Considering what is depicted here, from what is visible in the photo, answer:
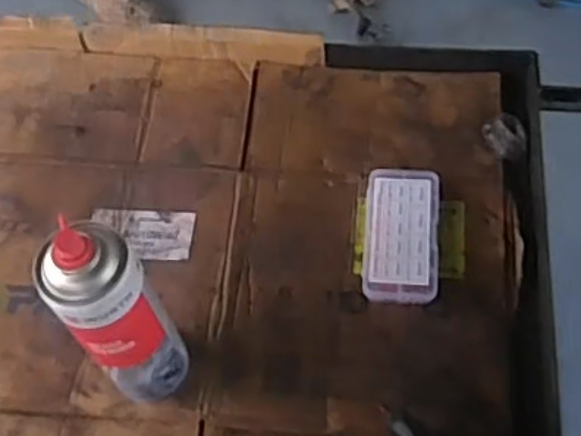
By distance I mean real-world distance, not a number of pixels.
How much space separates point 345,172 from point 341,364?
19.0 cm

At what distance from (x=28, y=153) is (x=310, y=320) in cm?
32.3

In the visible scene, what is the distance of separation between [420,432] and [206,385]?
0.641ft

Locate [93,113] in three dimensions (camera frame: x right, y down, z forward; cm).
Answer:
(-20.3, -10.8, 84.0)

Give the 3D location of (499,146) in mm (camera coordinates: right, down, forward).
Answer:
(199, -69, 770)

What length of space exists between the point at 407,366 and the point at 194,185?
0.883ft

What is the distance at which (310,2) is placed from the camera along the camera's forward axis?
196.4cm

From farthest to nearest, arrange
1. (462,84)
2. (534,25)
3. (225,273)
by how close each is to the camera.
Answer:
(534,25)
(462,84)
(225,273)

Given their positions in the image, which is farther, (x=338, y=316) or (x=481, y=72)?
(x=481, y=72)

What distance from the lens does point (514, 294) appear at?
0.715 meters

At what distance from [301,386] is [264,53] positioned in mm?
340

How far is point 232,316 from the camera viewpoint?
72.8 cm

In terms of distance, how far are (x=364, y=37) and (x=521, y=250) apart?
1.201 metres

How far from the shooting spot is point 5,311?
727 millimetres

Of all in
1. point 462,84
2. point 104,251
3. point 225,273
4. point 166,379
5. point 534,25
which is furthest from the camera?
point 534,25

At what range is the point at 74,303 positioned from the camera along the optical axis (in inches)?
21.25

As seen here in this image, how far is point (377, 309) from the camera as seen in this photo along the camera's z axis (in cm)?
73.2

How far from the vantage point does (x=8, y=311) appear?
0.728m

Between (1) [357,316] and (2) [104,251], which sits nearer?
(2) [104,251]

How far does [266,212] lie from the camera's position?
0.779 m

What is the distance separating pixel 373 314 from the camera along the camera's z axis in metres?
0.732

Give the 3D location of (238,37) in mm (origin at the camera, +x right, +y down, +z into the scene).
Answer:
(-53, -185, 831)

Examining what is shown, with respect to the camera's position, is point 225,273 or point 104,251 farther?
point 225,273
